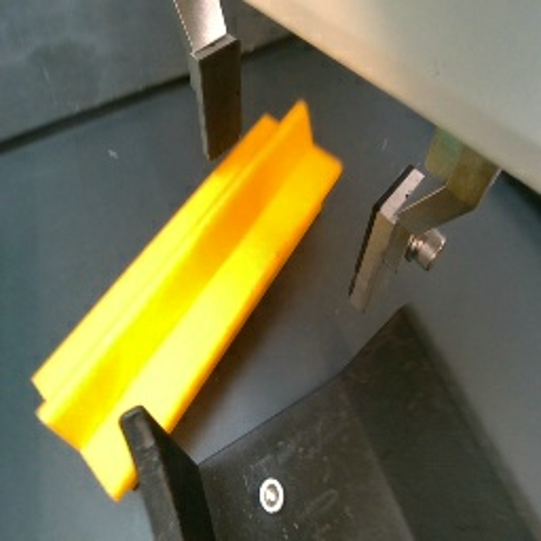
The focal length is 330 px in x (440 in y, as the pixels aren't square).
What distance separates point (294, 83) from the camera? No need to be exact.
258 mm.
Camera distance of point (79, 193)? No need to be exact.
217 mm.
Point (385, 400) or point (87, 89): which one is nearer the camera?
Point (385, 400).
